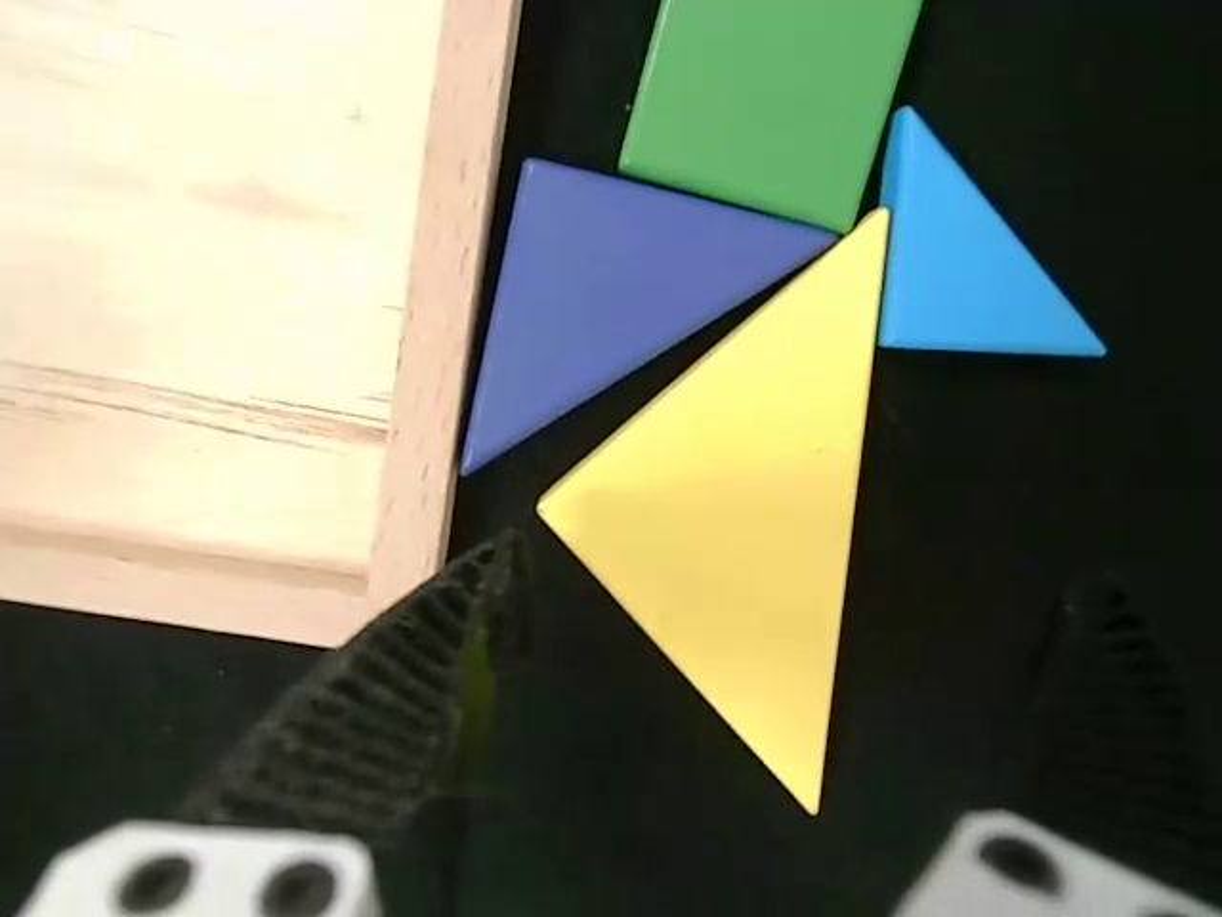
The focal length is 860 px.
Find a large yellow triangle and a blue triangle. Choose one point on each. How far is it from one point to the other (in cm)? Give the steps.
Large yellow triangle: pixel (711, 514), depth ≈ 13.9 cm
Blue triangle: pixel (617, 268), depth ≈ 13.1 cm
Offset in the image plane ≈ 4.1 cm
Depth offset = 13.9 - 13.1 = 0.8 cm
Straight-line distance = √(offset in the image plane² + depth offset²) = √(4.1² + 0.8²) = 4.2 cm
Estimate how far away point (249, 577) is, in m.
0.140
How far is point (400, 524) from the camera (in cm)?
13.8
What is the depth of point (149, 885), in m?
0.071
